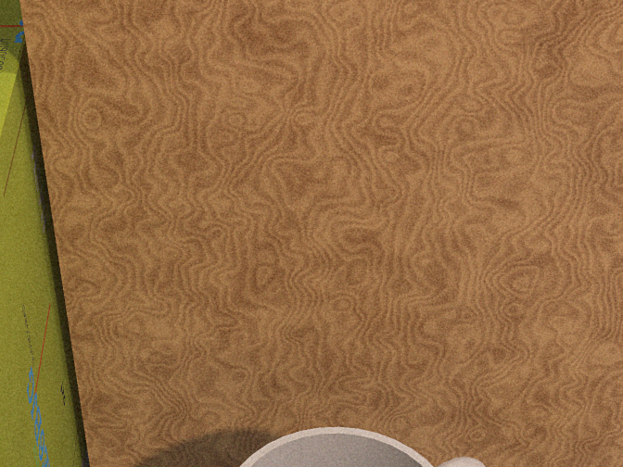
the spot at pixel (289, 359) depth from viewpoint	471 mm
measured depth of the spot at pixel (212, 242)	434 mm
the spot at pixel (488, 10) depth value	378 mm
lens-to-spot at pixel (356, 260) distance	441 mm
the spot at pixel (488, 10) distance from the spot at pixel (356, 260)	110 mm
closer to viewer the spot at pixel (257, 99) vs the spot at pixel (365, 390)	The spot at pixel (257, 99)
the spot at pixel (152, 284) depth (from camera)	446 mm
